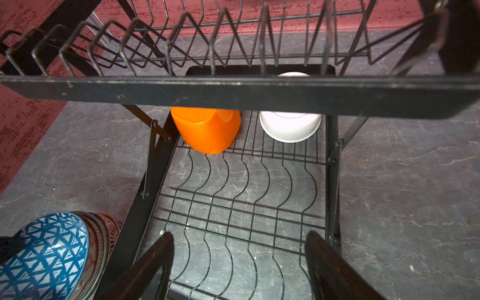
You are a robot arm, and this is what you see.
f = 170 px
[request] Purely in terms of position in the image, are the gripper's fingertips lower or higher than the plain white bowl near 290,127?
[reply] Lower
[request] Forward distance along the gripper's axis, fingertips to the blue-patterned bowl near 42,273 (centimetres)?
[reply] 5 cm
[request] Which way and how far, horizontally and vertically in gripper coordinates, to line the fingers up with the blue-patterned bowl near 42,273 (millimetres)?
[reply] Left 223 mm / down 119 mm
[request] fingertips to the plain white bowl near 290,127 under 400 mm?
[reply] Yes
